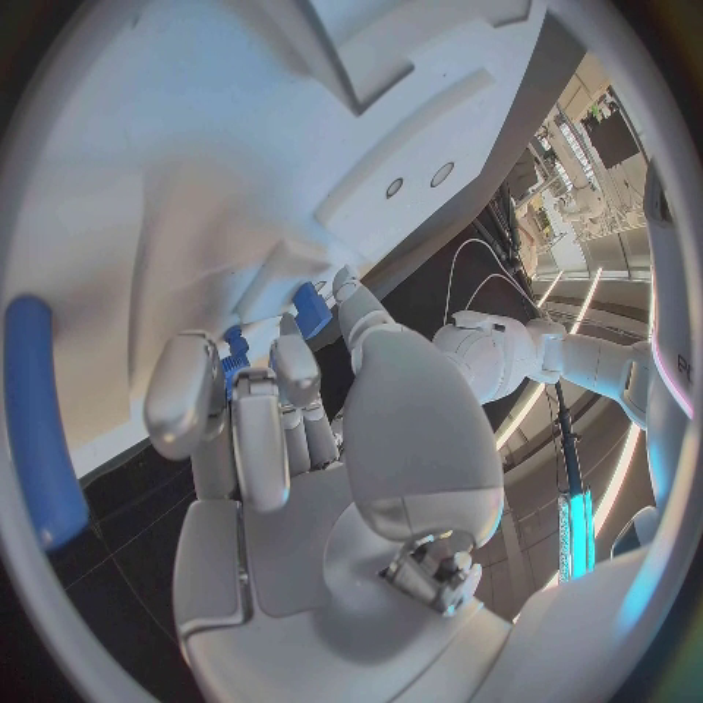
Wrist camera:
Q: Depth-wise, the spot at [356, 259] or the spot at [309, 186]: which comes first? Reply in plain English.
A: The spot at [309, 186] is in front.
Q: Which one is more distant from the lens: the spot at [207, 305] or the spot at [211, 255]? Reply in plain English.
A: The spot at [207, 305] is further away.
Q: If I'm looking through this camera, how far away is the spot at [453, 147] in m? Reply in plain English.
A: Roughly 0.085 m.
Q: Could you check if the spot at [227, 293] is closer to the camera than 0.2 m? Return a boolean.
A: True
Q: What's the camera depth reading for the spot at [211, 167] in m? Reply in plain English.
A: Roughly 0.038 m.
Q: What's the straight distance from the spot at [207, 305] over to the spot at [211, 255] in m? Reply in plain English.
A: It comes to 0.028 m.
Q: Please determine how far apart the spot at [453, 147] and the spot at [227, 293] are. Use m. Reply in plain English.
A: About 0.147 m.
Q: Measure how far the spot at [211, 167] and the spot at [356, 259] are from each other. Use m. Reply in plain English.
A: It's about 0.139 m.
